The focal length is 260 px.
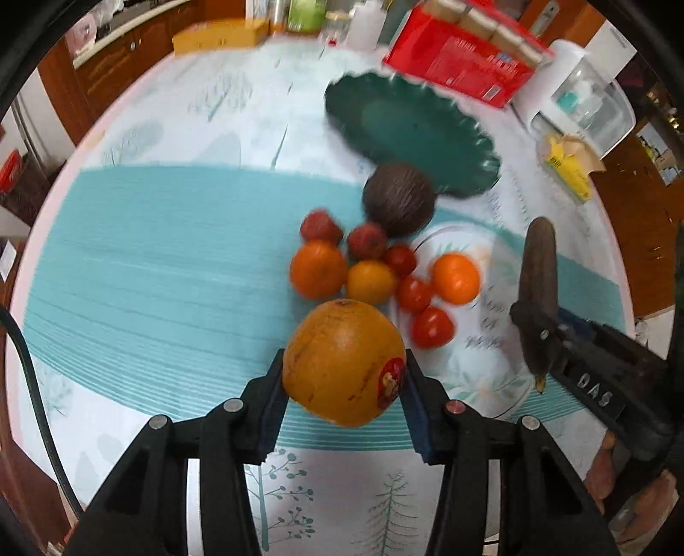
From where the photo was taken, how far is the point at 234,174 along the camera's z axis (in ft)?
0.687

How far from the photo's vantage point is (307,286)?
165mm

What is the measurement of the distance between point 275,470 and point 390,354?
135 mm

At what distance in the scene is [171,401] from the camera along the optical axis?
0.476ft

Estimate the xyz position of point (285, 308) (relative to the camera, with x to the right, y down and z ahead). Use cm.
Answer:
(-3.9, 1.3, 18.4)

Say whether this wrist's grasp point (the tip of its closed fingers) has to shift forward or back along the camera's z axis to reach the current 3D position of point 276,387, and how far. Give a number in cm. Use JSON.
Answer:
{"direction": "back", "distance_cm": 4.4}

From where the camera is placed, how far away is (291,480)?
146 millimetres

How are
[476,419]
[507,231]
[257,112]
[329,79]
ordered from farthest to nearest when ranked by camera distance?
[329,79] → [507,231] → [257,112] → [476,419]

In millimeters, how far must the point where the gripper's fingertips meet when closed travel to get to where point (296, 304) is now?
69

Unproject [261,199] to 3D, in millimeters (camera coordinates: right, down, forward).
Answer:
(-67, -77, 207)

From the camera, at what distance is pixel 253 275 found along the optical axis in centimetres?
18.6

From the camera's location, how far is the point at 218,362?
16.2cm

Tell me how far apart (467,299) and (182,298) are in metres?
0.215

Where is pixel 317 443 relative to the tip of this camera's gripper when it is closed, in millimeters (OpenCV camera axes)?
(-16, 71, 28)

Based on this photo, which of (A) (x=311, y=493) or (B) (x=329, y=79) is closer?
(A) (x=311, y=493)

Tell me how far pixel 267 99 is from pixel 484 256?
0.310m

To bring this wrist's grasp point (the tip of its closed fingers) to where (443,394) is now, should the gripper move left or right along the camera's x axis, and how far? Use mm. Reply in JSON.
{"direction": "right", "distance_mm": 35}

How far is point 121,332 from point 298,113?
28.6 centimetres

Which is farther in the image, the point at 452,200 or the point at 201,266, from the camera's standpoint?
the point at 452,200

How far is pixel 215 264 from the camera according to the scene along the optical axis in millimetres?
182

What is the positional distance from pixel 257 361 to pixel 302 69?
40.5 cm

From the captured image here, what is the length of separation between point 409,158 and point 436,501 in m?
0.336

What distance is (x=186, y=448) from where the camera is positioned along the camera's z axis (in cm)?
6.0

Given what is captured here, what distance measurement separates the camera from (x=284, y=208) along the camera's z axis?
20.8 cm

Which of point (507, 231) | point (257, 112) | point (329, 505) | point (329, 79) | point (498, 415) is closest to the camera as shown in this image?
point (329, 505)

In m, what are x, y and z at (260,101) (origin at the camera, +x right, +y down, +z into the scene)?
(-0.097, -0.231, 0.250)

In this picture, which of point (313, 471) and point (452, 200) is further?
point (452, 200)
